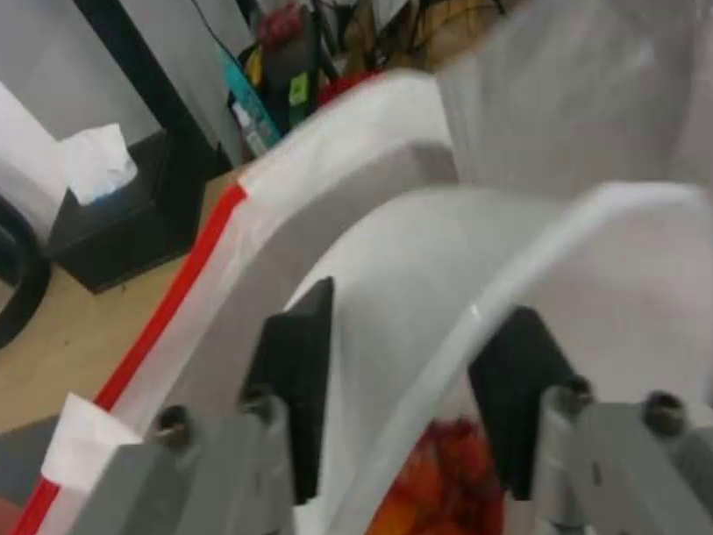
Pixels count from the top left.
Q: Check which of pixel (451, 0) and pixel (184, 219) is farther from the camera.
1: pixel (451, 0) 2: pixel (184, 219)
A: 1: pixel (451, 0)
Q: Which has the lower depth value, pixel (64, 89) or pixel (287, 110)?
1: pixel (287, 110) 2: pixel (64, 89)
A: 2: pixel (64, 89)
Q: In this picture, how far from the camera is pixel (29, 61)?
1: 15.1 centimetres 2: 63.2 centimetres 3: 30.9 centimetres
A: 2: 63.2 centimetres
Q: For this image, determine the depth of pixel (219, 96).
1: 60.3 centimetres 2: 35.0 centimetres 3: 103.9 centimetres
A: 3: 103.9 centimetres
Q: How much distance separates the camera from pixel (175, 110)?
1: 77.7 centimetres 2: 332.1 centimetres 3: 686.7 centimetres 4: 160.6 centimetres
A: 1: 77.7 centimetres
